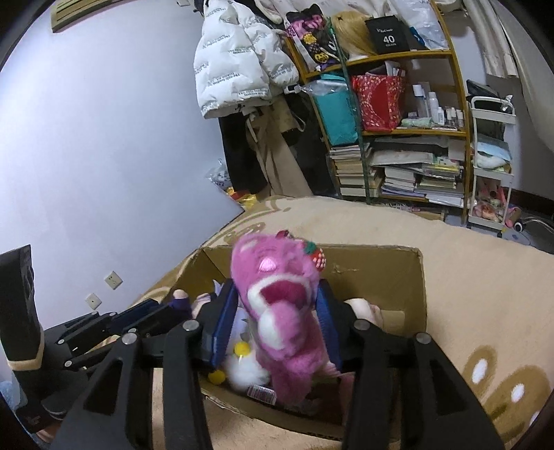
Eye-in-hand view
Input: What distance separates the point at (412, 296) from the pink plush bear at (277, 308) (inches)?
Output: 5.4 inches
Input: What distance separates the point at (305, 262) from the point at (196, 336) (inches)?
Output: 2.5 inches
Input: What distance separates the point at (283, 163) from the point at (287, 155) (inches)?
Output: 2.1 inches
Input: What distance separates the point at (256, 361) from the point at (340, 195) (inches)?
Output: 41.6 inches
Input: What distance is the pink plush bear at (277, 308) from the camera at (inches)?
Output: 3.4 inches
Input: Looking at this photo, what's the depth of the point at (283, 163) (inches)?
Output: 42.5 inches
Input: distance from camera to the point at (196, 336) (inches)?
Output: 2.7 inches
